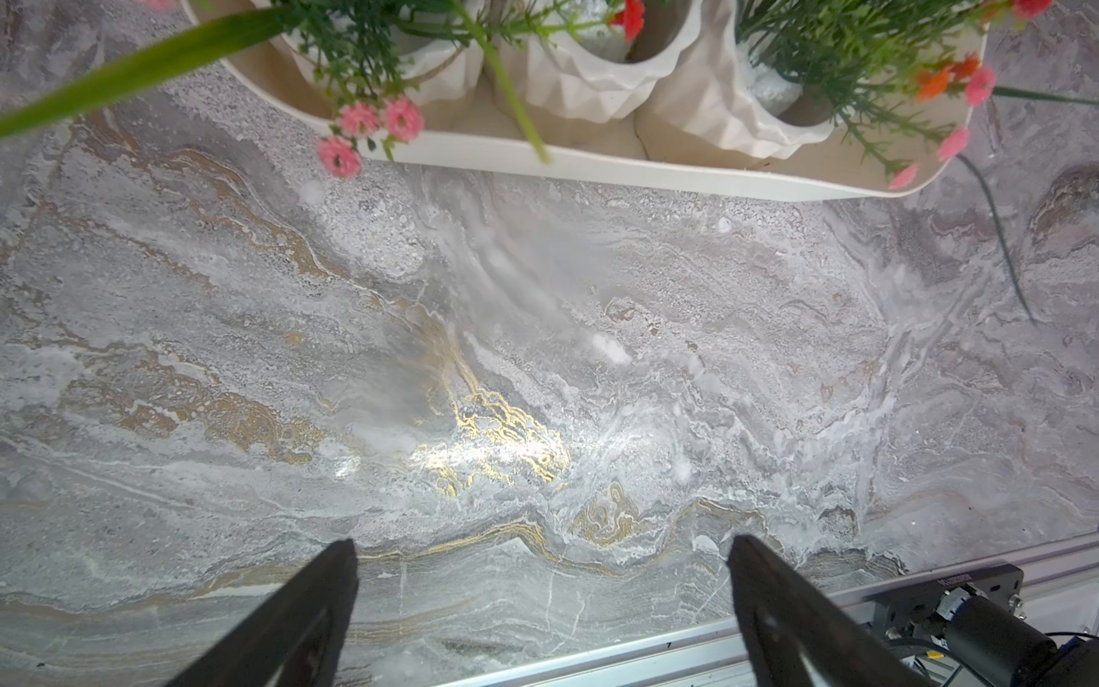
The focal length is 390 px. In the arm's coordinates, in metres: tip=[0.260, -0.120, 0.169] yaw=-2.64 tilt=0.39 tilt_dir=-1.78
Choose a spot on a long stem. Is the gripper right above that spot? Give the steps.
Long stem: at (192, 48)
Going straight down, the gripper lands at: (481, 378)
Gap right in the image ≈ -0.076 m
Gap up in the image ≈ 0.115 m
Image right, in the arm's axes = (cos(yaw), sin(yaw)) = (cos(-2.64), sin(-2.64)) = (-0.877, -0.481)
Image up, in the arm's axes = (-sin(yaw), cos(yaw)) = (0.481, -0.877)
Move = gap right × image right + gap up × image up = -0.076 × (-0.877, -0.481) + 0.115 × (0.481, -0.877) = (0.122, -0.064) m
Goal = tip + move = (0.260, -0.120) + (0.122, -0.064) = (0.382, -0.184) m
Distance to move = √(0.122² + (-0.064)²) = 0.138 m
Lined up (within 0.02 m)? 0.138 ≥ 0.02, so no
